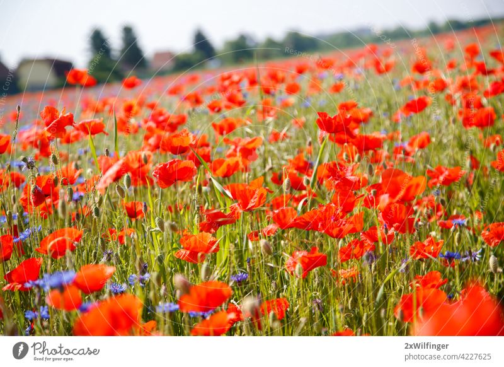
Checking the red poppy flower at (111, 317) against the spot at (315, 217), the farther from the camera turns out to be the spot at (315, 217).
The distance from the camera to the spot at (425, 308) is 26.1 inches.
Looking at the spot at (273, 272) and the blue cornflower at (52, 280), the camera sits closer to the blue cornflower at (52, 280).
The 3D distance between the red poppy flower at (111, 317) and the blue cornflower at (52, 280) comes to 2.8 inches.
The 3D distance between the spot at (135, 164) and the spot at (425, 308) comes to 15.3 inches.
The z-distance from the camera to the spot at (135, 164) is 33.4 inches.
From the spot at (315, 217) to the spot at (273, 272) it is 4.5 inches.
